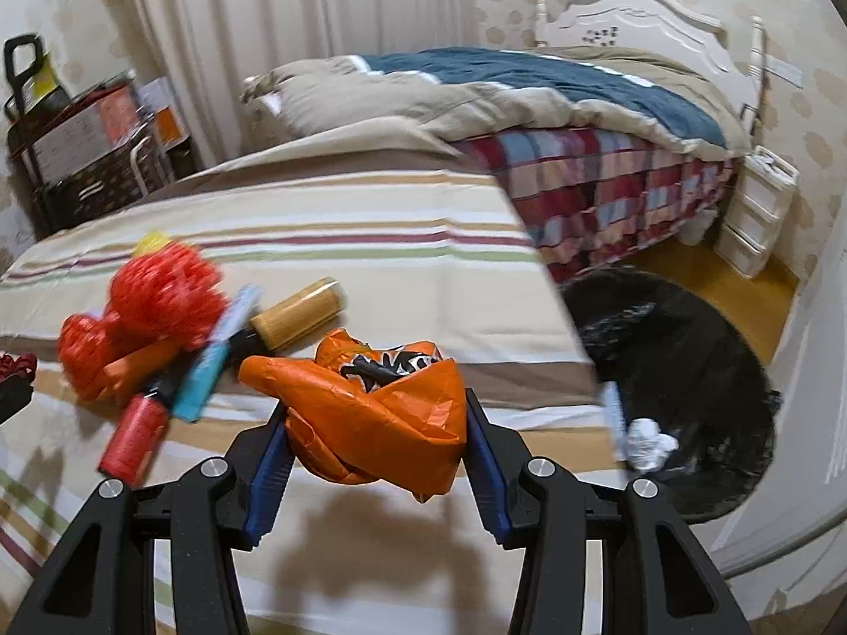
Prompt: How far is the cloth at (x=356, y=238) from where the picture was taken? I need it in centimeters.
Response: 28.3 cm

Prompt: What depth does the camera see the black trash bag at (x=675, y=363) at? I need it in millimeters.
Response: 306 mm

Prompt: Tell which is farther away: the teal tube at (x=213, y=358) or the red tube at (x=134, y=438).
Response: the teal tube

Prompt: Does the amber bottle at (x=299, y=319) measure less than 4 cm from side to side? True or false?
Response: true

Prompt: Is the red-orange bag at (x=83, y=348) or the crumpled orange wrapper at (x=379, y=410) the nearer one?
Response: the crumpled orange wrapper

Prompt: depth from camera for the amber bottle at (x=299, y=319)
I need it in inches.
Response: 7.9 in

